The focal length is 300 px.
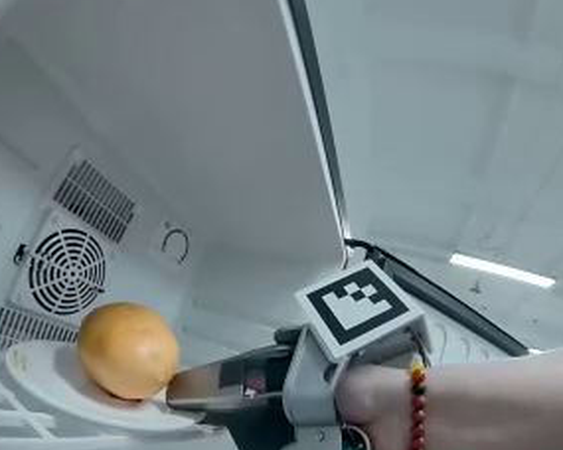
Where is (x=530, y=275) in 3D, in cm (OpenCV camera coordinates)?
(279.4, 39.7, 268.6)

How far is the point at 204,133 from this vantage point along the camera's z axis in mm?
260

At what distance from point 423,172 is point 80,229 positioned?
11.947 ft

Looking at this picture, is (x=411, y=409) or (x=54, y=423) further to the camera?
(x=411, y=409)

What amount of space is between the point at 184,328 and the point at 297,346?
0.906 feet

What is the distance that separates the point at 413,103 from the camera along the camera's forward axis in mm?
2811

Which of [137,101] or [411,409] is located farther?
[137,101]

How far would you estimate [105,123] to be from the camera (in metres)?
0.280

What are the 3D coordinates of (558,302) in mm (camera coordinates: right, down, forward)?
(4276, 919, 3390)

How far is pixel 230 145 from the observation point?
0.868 ft

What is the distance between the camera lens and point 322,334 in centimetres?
16.7

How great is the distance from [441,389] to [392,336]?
44 millimetres

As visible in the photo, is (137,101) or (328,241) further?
(328,241)

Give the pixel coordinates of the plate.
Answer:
(42, 385)

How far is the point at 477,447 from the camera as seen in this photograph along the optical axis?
12.1 cm

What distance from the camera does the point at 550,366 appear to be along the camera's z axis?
128mm

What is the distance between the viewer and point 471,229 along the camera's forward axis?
3621mm

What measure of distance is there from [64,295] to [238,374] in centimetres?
19.9
